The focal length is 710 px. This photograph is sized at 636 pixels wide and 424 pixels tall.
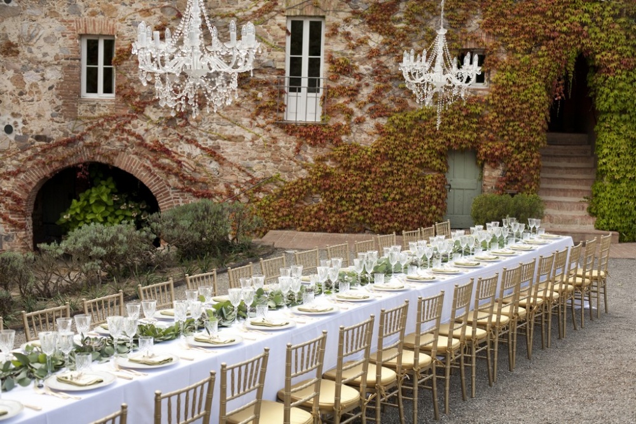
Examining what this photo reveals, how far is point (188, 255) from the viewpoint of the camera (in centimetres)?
1077

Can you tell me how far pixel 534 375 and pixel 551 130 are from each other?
12.1 m

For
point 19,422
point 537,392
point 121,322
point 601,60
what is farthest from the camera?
point 601,60

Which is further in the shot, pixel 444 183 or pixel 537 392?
pixel 444 183

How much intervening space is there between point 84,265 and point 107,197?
525cm

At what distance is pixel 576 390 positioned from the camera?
5.77m

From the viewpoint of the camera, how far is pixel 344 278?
5703mm

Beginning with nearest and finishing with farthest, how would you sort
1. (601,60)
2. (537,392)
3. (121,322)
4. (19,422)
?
(19,422) → (121,322) → (537,392) → (601,60)

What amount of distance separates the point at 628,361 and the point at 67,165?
1062 centimetres

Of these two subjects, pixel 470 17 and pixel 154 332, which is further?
pixel 470 17

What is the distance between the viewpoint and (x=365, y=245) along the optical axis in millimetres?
7992

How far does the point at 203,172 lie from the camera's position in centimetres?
1348

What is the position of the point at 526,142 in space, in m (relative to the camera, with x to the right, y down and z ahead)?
(3.83, -1.27, 13.09)

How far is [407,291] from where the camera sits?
5730 millimetres

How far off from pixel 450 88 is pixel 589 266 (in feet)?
14.6

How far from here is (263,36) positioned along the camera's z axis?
43.7 ft

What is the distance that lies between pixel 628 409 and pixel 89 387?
4048mm

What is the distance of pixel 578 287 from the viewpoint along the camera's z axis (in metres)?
8.15

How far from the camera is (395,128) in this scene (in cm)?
1324

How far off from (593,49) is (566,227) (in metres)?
3.27

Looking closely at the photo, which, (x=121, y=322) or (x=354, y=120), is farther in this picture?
(x=354, y=120)

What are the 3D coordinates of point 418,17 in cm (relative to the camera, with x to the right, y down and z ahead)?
(186, -361, 1320)

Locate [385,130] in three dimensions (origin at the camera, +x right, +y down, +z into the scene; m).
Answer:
(1.25, -1.52, 13.26)
